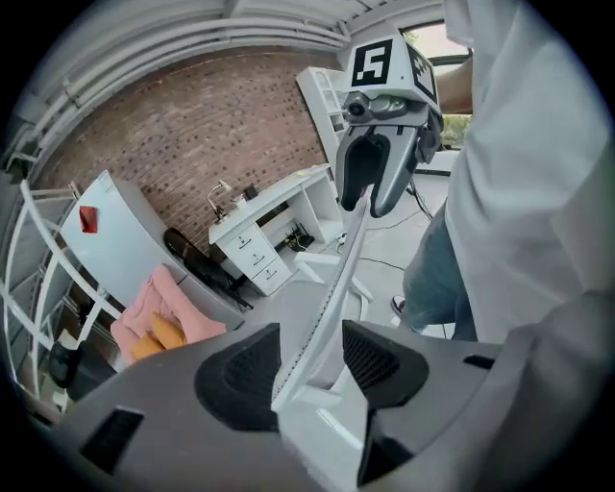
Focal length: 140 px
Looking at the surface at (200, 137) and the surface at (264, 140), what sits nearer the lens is the surface at (200, 137).
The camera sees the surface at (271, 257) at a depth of 4 feet.
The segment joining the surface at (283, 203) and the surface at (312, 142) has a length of 3 feet.
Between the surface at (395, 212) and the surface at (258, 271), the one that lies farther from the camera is the surface at (395, 212).
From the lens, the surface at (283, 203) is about 5 feet away.
